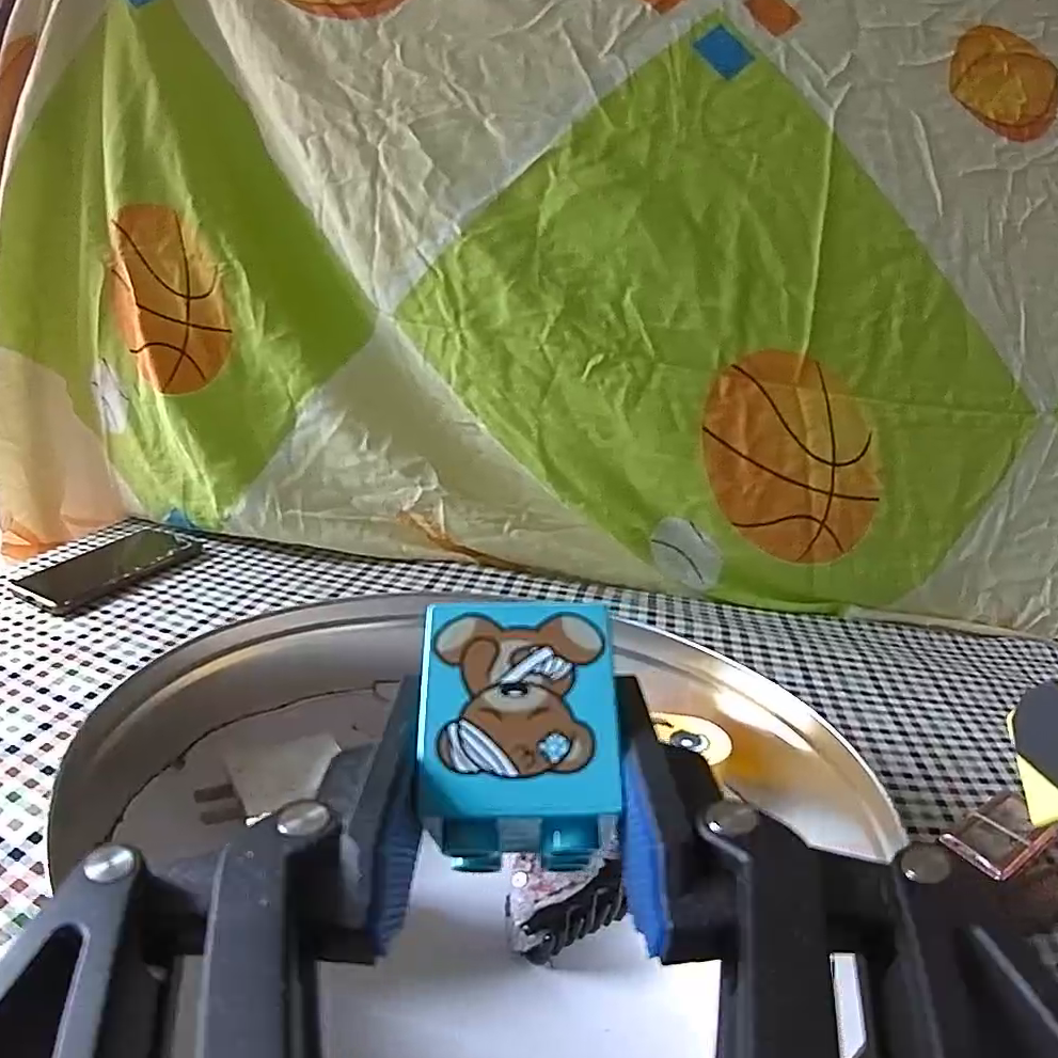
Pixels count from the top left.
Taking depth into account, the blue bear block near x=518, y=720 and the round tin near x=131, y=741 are 182 millimeters apart.
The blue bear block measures 31 millimeters across.
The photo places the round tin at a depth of 202 millimeters.
